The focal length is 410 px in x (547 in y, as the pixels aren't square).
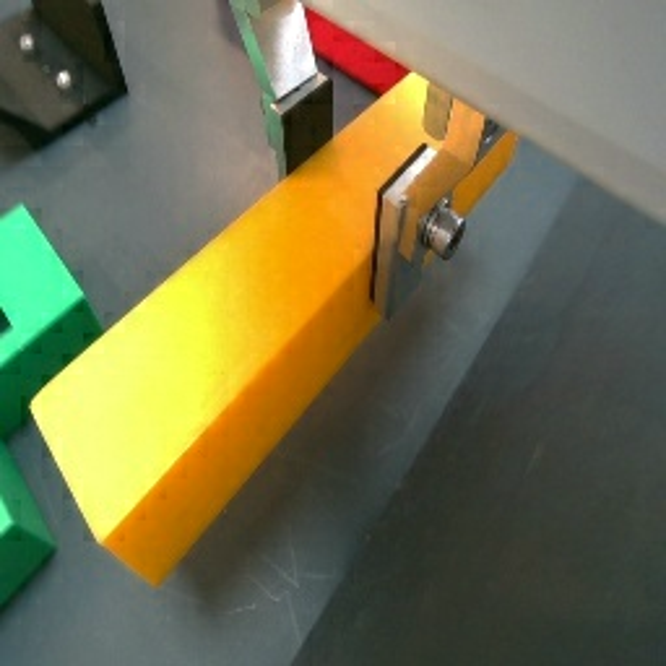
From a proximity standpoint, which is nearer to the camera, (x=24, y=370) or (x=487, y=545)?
(x=487, y=545)

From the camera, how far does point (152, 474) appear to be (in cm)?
9.8

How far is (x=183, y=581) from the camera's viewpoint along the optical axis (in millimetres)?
159

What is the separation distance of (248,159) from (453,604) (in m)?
0.221

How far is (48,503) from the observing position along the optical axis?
0.558ft

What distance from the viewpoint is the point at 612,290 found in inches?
6.56

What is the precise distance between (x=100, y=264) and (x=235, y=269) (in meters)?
0.137

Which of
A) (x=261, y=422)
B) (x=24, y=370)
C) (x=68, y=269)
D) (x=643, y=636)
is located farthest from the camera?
(x=68, y=269)

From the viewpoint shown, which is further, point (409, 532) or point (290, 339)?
point (409, 532)

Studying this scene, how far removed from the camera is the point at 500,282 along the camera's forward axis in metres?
0.226

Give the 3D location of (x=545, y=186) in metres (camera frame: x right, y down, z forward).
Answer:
(0.142, -0.071, 0.260)

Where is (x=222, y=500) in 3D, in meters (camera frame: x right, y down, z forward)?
(-0.033, 0.040, 0.128)

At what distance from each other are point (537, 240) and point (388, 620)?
189mm

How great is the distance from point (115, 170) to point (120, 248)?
0.052 m

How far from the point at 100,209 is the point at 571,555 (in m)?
0.261

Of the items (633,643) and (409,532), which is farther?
(409,532)

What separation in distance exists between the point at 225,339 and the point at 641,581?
11.4 cm

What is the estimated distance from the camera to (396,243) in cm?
12.4

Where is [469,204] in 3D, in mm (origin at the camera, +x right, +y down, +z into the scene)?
(70, -47, 196)

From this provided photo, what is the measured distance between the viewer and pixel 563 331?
0.553ft

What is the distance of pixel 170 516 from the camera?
10.9 cm

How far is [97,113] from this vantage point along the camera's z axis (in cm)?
27.8

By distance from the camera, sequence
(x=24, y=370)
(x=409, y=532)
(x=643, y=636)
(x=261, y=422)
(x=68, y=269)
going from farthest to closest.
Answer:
(x=68, y=269) > (x=24, y=370) > (x=409, y=532) > (x=261, y=422) > (x=643, y=636)
